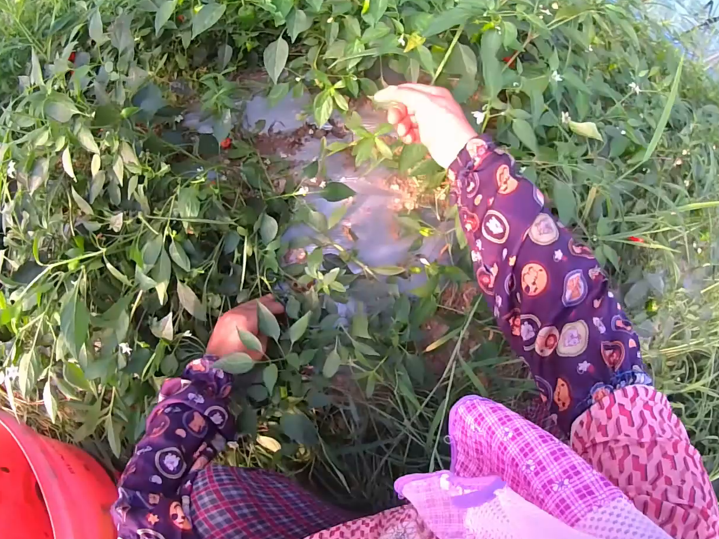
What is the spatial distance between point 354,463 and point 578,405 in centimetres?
48.9

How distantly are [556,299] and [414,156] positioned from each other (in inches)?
11.78

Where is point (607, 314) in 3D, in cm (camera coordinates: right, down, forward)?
(22.5, 4.3, 27.3)

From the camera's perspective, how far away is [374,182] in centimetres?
72.2

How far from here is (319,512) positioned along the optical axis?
0.34 metres

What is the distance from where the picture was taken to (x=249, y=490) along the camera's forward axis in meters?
0.29

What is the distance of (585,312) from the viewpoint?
280mm

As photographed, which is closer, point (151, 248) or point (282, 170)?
point (151, 248)

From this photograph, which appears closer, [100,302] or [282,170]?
[100,302]

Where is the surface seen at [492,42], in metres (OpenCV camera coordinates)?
(0.148, -0.254, 0.328)

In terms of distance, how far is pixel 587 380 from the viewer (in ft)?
0.76

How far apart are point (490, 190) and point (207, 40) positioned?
0.69m

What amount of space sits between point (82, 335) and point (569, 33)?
2.597ft

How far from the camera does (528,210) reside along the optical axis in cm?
33.5

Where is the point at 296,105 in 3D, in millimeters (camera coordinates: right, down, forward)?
(-149, -383, 778)

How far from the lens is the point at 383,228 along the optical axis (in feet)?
2.29

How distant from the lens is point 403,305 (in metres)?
0.59

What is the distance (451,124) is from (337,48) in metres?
0.28

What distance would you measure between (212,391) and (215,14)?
0.51 metres

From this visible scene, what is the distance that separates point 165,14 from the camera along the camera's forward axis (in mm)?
352
